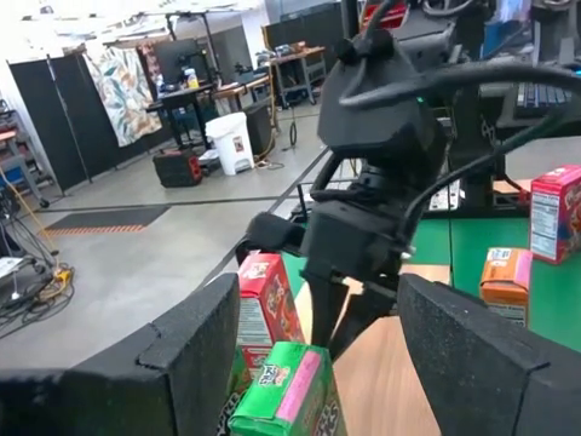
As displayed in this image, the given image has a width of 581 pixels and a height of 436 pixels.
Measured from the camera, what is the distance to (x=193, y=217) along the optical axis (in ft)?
11.746

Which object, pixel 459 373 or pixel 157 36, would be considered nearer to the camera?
pixel 459 373

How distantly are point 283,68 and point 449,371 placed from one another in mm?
6246

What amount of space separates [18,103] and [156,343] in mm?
5924

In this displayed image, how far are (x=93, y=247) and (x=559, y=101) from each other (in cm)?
345.7

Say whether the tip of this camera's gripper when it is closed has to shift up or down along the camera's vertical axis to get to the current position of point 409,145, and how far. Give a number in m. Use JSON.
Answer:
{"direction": "up", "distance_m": 0.064}

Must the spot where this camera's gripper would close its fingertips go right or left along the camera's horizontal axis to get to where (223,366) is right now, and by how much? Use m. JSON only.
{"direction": "left", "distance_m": 0.024}

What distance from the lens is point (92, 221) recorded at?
4.070 m

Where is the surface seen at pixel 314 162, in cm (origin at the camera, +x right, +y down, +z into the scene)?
(25.2, -59.2, 424.7)

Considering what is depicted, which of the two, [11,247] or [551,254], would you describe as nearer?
[551,254]

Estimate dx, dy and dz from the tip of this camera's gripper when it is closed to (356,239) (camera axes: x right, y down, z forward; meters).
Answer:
(0.031, -0.007, 0.126)

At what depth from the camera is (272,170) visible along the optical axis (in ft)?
14.301

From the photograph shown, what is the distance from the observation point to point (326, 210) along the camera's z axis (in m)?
0.248

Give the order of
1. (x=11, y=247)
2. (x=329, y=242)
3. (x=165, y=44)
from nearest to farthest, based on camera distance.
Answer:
1. (x=329, y=242)
2. (x=11, y=247)
3. (x=165, y=44)

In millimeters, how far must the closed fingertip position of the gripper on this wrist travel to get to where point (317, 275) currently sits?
190

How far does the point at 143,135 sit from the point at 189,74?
6.165ft

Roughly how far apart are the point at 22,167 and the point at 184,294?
3.697 metres

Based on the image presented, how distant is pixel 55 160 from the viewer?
5078 millimetres

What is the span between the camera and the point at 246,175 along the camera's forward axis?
14.513 ft

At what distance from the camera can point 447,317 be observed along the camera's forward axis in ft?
0.262

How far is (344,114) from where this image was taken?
0.763 feet

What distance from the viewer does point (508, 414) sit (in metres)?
0.063

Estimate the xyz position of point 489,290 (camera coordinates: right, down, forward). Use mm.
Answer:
(184, 67, 363)

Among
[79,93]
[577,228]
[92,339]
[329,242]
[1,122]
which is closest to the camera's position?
[329,242]

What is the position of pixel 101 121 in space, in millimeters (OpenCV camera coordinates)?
(-2729, -1385, 5588)

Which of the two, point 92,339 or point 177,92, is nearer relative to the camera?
point 92,339

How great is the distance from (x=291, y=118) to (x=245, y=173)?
6.354 feet
